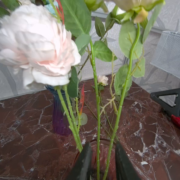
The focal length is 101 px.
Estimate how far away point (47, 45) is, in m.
0.083
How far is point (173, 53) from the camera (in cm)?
60.0
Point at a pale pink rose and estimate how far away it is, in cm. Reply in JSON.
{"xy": [35, 45], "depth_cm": 8.0}
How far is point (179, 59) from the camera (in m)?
0.595
